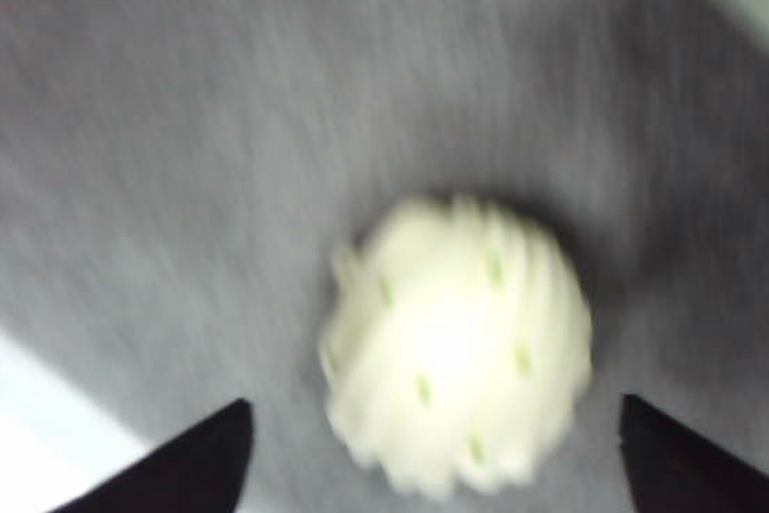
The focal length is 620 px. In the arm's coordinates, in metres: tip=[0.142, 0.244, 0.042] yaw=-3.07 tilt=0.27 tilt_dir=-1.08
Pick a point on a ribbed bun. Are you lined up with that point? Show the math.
Ribbed bun: pixel (457, 343)
Going straight down, the gripper lands at: (438, 418)
Offset right in the image ≈ 0.004 m
Offset up in the image ≈ 0.017 m
Image right, in the arm's axes = (cos(yaw), sin(yaw)) = (cos(-3.07), sin(-3.07)) = (-0.997, -0.072)
Image up, in the arm's axes = (-sin(yaw), cos(yaw)) = (0.072, -0.997)
Move = offset right · image right + offset up · image up = 0.004 · (-0.997, -0.072) + 0.017 · (0.072, -0.997) = (-0.003, -0.017) m
Target = tip + move = (0.142, 0.244) + (-0.003, -0.017) = (0.139, 0.227) m
Distance to move = √((-0.003)² + (-0.017)²) = 0.017 m
Lined up (within 0.02 m)? 0.017 < 0.02, so yes
